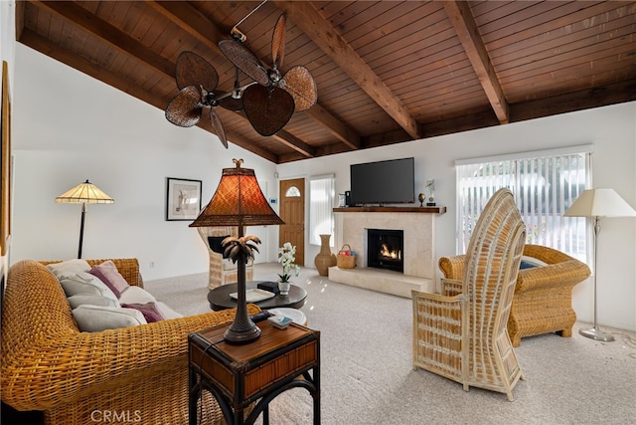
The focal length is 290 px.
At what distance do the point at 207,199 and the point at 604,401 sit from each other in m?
5.91

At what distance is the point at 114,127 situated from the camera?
15.5 feet

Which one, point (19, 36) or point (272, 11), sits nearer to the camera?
point (272, 11)

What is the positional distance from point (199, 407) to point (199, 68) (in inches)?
88.7

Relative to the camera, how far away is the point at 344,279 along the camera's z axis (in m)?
4.96

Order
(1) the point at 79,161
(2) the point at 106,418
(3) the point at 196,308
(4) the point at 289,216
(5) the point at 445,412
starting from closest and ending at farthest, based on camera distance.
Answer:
1. (2) the point at 106,418
2. (5) the point at 445,412
3. (3) the point at 196,308
4. (1) the point at 79,161
5. (4) the point at 289,216

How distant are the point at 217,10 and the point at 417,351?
391 cm

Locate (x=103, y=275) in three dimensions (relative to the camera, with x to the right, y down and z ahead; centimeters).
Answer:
(-191, 56, 257)

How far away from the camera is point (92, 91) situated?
4.53 meters

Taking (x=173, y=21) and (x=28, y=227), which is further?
(x=28, y=227)

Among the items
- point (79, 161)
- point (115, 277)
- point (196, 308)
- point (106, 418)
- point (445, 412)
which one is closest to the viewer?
point (106, 418)

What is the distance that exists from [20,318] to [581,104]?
16.6 feet

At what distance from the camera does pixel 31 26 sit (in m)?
3.86

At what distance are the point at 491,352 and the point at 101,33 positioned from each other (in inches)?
205

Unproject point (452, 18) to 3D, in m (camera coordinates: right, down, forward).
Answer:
(1.16, -1.67, 2.49)

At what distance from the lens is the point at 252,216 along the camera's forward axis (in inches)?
48.5

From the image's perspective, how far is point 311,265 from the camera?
6402mm

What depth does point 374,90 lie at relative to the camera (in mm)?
3697

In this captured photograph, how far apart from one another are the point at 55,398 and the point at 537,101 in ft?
16.3

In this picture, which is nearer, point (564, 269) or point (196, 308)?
point (564, 269)

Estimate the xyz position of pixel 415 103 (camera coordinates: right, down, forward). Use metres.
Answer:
(1.43, -1.59, 4.20)

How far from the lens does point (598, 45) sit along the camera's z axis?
9.08 ft

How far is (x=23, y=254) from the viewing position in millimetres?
3980
